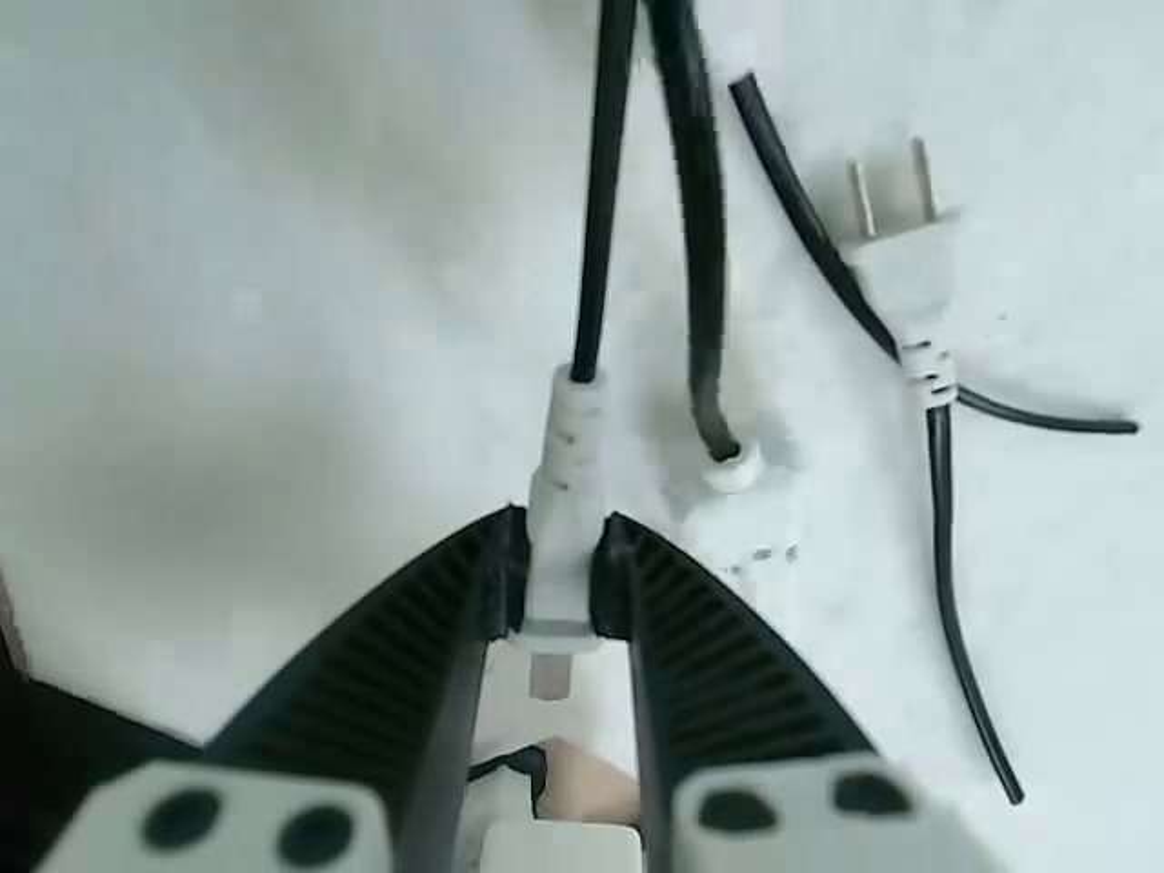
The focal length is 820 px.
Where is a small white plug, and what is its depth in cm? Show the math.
Location: (903, 255)
Edges: (857, 272), (952, 272)
Size in pixels = 952 - 857 = 95 px
Real size ~ 1.8 cm
Depth = focal length * real size / size in pixels = 820 * 1.8 / 95 = 15.5 cm
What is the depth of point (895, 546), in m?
0.205
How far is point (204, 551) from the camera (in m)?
0.211
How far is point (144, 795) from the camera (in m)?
0.074
